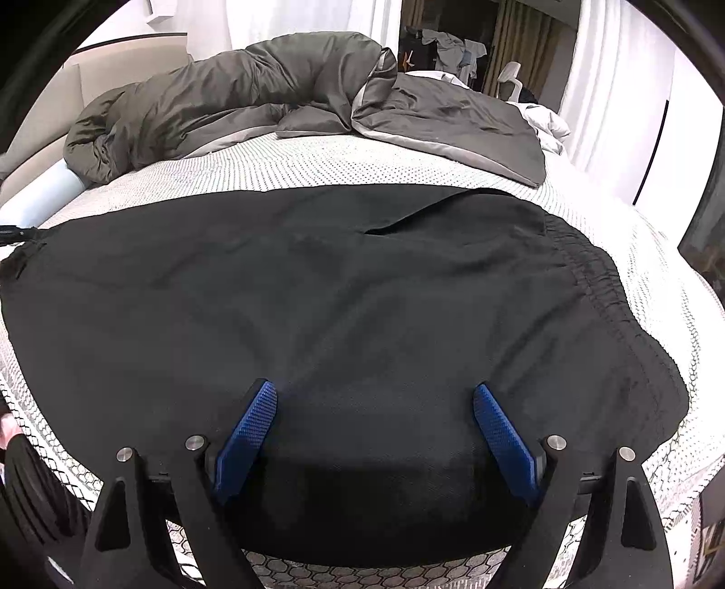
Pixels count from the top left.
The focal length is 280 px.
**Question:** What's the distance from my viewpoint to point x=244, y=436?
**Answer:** I'd estimate 8.6 cm.

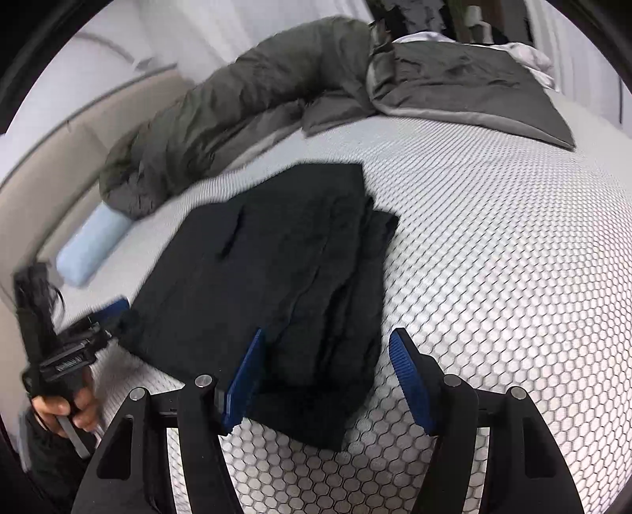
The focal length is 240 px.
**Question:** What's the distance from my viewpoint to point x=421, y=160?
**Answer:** I'd estimate 28.5 cm.

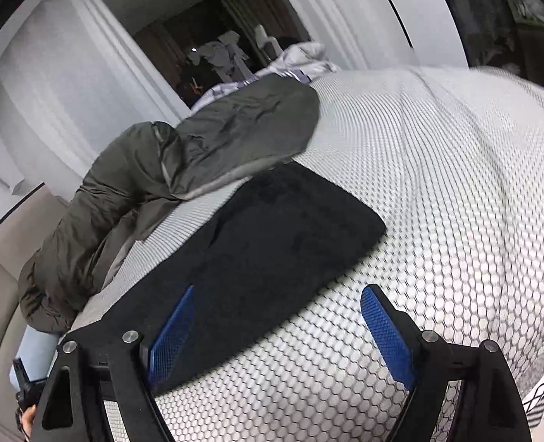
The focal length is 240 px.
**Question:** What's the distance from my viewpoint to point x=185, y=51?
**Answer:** I'd estimate 331.4 cm.

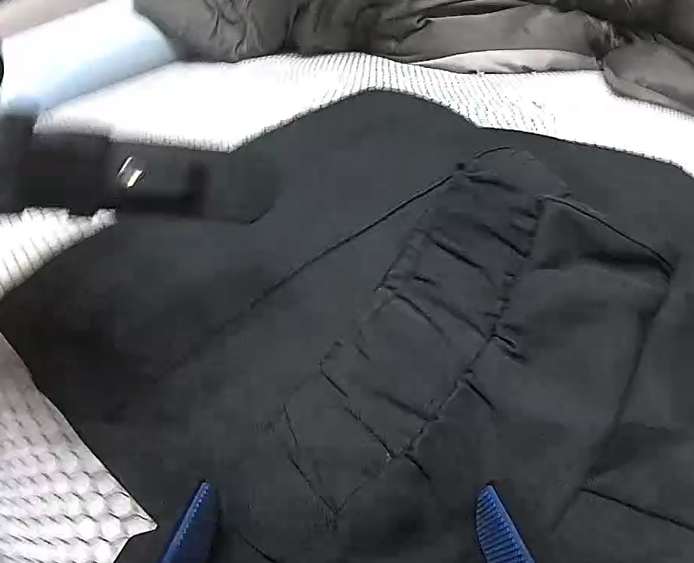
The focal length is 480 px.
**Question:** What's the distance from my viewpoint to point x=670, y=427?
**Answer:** I'd estimate 13.2 cm.

